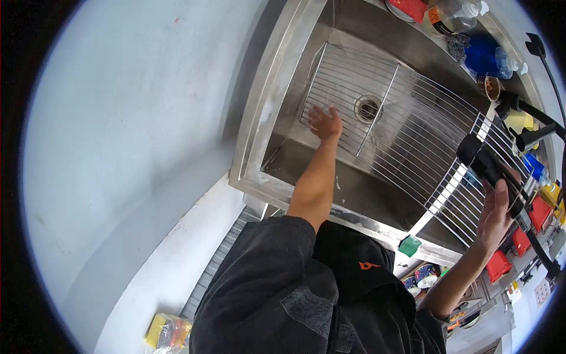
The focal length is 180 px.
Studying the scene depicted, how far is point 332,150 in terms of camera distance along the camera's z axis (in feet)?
1.534

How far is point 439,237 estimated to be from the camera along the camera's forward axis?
58.9 centimetres

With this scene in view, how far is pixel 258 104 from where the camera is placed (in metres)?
0.378

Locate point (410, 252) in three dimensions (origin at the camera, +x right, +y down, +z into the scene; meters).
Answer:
(0.394, 0.274, 0.519)

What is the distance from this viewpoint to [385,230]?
50.7 cm

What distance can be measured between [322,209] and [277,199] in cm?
19.2

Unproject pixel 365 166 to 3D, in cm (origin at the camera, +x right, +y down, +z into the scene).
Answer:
(26.6, -3.7, 70.8)

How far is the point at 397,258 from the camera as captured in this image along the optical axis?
1762 mm

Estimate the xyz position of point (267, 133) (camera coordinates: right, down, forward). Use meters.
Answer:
(-0.079, -0.101, 0.421)

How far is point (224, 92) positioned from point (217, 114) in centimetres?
6.7

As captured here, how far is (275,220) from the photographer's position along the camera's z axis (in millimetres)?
281

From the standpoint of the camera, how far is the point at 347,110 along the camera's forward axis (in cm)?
62.0

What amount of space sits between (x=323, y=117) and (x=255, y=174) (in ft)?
0.983

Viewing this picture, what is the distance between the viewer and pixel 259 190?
494 millimetres

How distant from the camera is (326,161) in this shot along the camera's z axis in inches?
16.66
